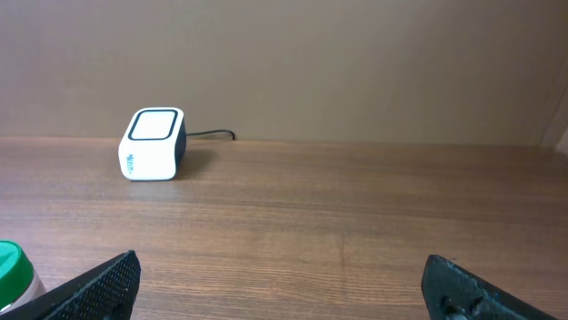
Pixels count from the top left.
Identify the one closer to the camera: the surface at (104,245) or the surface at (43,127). surface at (104,245)
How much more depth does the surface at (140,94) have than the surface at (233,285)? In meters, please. 0.298
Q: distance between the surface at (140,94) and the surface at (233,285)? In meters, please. 0.466
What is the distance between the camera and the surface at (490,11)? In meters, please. 0.508
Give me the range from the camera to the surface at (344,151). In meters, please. 0.590
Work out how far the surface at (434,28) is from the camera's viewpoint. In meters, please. 0.523
